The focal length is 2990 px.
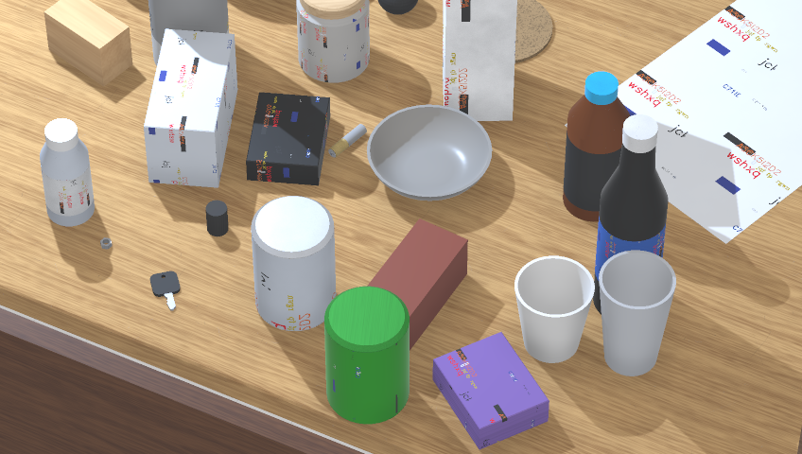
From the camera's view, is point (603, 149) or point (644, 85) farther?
point (644, 85)

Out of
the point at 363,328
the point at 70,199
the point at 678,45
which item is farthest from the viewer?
the point at 678,45

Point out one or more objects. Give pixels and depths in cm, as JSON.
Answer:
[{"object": "key", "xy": [165, 287], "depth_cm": 275.3}, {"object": "cup", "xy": [635, 309], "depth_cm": 260.2}]

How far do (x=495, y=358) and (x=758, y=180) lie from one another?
0.353 metres

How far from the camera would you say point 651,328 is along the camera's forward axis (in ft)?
8.631

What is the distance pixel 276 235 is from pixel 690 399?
0.397 m

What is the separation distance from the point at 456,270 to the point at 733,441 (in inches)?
11.83

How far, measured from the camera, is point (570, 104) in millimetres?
2910

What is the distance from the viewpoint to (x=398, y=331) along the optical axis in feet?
8.468

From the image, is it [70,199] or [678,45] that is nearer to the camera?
[70,199]

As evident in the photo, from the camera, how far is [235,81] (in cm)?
290.4

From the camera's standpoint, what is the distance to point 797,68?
2.941 m

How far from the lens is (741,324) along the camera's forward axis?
272.8 cm

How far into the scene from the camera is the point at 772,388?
2.679 metres

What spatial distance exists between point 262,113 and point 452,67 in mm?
188

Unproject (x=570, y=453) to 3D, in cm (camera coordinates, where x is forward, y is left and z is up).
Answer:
(263.2, -14.9, -19.9)

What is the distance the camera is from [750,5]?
299.9 cm

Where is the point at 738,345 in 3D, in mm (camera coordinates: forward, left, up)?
(2712, -306, -108)
